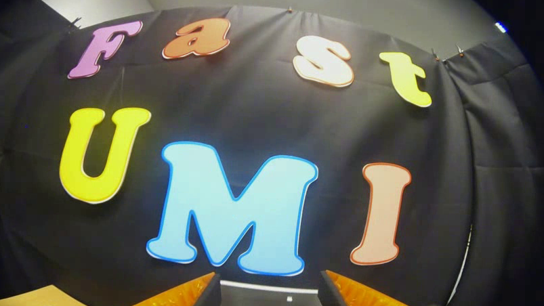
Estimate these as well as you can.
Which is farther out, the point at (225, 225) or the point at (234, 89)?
The point at (234, 89).
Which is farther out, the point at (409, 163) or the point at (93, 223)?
The point at (409, 163).
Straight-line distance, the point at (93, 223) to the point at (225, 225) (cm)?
36.7 cm.
